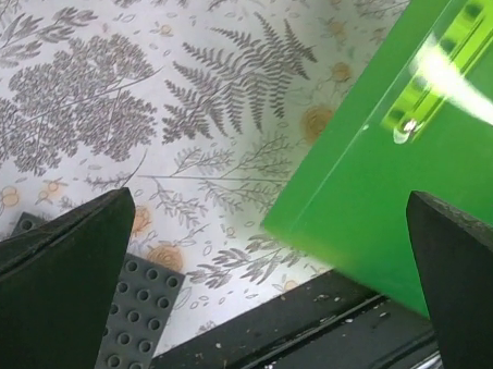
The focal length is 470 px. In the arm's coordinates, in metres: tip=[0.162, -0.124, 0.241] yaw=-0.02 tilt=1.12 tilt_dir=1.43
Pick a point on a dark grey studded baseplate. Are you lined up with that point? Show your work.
Dark grey studded baseplate: pixel (149, 284)
Spot straight below the gripper: (200, 231)
Error right in the picture ~ -0.037 m
Error up in the picture ~ -0.040 m
Picture right, in the arm's axes = (cos(yaw), sin(yaw)) = (cos(-0.02), sin(-0.02)) = (1.000, -0.020)
Picture up, in the arm's axes = (-sin(yaw), cos(yaw)) = (0.020, 1.000)
Move = error right * picture right + error up * picture up = -0.037 * (1.000, -0.020) + (-0.040) * (0.020, 1.000) = (-0.038, -0.039) m
Goal = tip + move = (0.162, -0.124) + (-0.038, -0.039) = (0.124, -0.163) m
Length of the move = sqrt((-0.038)**2 + (-0.039)**2) = 0.054 m
Lined up (within 0.02 m)? 0.054 >= 0.02, so no
